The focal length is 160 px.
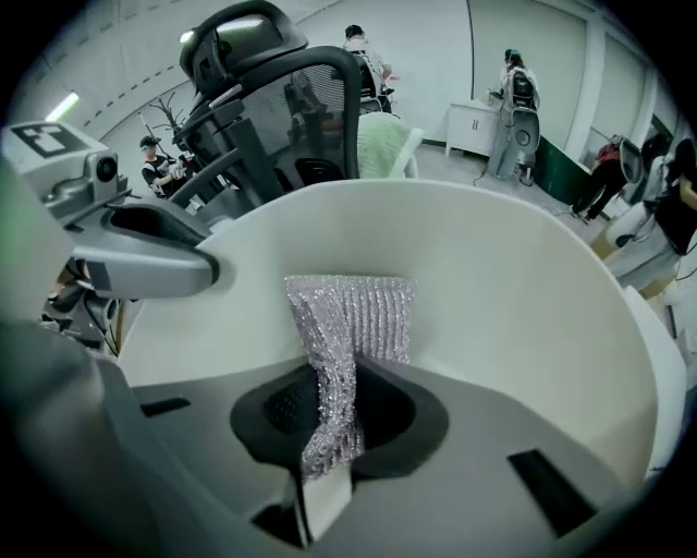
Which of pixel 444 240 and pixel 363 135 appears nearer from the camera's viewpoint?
pixel 444 240

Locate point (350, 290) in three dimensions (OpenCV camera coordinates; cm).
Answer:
(0.2, 0.9, 10.2)

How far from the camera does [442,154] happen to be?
1810 millimetres

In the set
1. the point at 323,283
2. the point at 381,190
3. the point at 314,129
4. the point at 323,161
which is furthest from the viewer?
the point at 323,161

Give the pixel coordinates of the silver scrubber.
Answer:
(351, 315)

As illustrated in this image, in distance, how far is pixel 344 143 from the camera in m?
0.362

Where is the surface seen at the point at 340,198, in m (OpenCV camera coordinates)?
(-0.004, -0.042, 0.085)

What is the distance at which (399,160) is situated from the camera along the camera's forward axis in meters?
0.524

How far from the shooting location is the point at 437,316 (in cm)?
10.9

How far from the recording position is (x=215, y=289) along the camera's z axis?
0.091 metres

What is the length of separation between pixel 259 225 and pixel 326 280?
0.053m

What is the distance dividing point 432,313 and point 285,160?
0.540 m

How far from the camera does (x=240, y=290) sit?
0.097 meters

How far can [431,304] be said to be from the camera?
10.9cm

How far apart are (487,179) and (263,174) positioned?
91.35 inches

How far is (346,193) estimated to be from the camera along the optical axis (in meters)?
0.083

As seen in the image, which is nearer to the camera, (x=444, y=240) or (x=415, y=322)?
(x=444, y=240)

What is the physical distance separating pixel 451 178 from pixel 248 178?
2071mm
